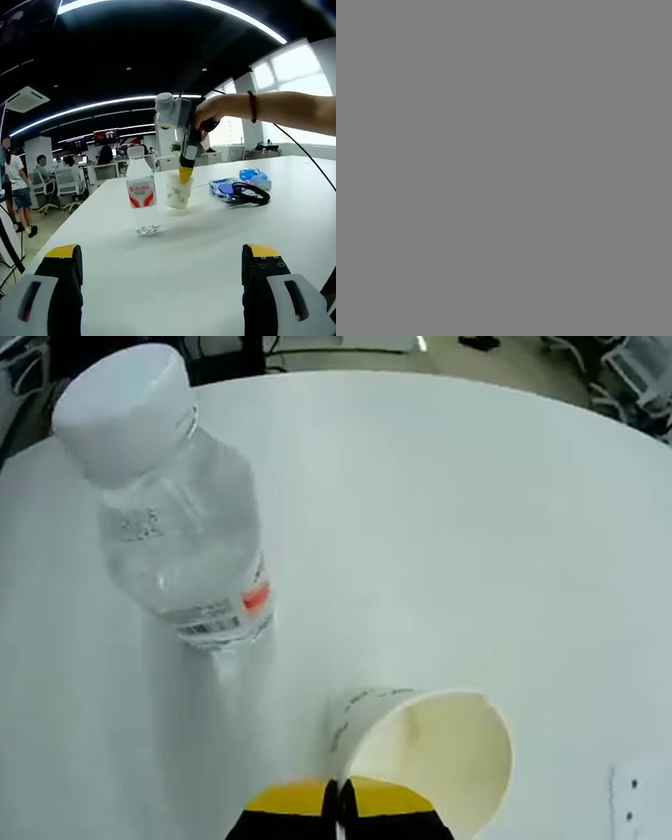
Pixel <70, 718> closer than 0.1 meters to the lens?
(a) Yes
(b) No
(b)
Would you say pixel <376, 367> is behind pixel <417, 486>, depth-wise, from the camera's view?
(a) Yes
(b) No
(a)
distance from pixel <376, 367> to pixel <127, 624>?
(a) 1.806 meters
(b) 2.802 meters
(a)
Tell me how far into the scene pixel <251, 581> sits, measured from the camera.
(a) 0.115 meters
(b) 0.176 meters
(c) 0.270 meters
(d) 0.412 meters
(a)
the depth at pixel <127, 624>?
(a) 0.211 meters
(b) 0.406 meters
(a)
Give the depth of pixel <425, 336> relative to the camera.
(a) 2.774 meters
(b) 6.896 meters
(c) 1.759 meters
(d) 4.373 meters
(c)
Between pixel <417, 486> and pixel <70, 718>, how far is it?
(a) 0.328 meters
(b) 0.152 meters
(a)
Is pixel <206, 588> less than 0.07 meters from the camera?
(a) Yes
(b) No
(b)
